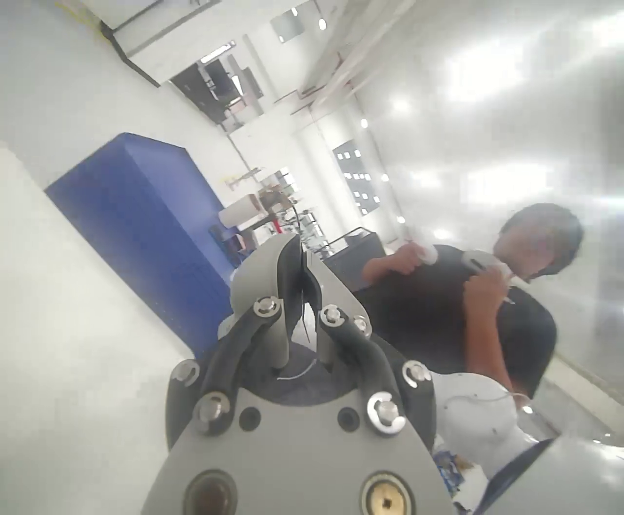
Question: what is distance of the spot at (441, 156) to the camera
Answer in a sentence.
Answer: Along the camera's viewing axis, the spot at (441, 156) is 528.5cm out.

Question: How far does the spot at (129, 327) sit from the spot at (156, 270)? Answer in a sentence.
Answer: The Euclidean distance from the spot at (156, 270) to the spot at (129, 327) measures 16.3cm.

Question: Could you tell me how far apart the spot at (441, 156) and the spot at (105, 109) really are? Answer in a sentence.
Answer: The distance from the spot at (441, 156) to the spot at (105, 109) is 611.7cm.

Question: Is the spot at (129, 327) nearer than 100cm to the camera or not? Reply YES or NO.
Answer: YES

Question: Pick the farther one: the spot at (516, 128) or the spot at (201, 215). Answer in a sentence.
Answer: As for the spot at (516, 128) and the spot at (201, 215), the farther away is the spot at (516, 128).

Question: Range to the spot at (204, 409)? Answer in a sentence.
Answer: The camera sees the spot at (204, 409) at a depth of 5.7cm.

